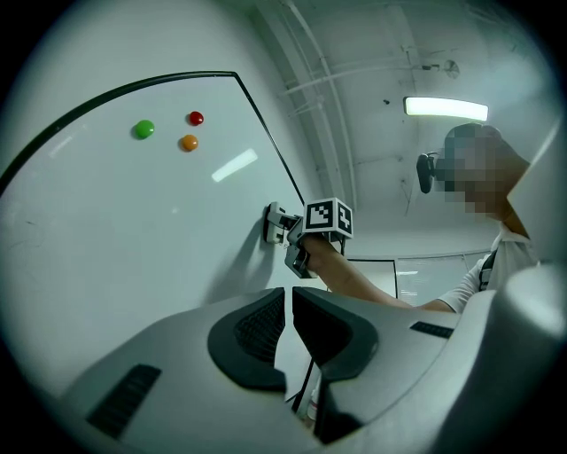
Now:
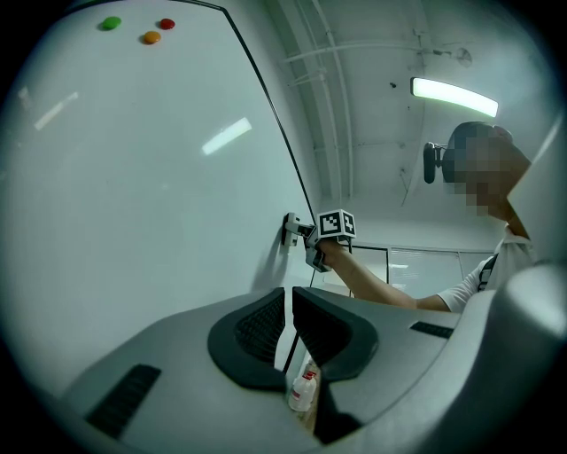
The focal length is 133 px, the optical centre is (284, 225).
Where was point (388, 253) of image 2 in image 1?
[395, 263]
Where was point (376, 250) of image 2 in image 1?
[384, 262]
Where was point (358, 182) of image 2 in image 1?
[361, 196]
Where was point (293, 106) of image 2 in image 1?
[295, 134]
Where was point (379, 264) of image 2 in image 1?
[387, 274]
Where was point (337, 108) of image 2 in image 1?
[336, 130]
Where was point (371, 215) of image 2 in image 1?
[376, 227]
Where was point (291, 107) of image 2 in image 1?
[292, 135]
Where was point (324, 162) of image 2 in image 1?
[327, 181]
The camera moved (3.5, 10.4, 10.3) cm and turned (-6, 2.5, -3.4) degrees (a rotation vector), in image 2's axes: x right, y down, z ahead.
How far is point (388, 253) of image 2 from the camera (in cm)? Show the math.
In image 1: (395, 263)
Lens distortion: too large to triangulate
Estimated depth ≈ 173.0 cm
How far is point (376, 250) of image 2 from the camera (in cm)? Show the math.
In image 1: (384, 262)
Lens distortion: too large to triangulate
Estimated depth ≈ 186.4 cm
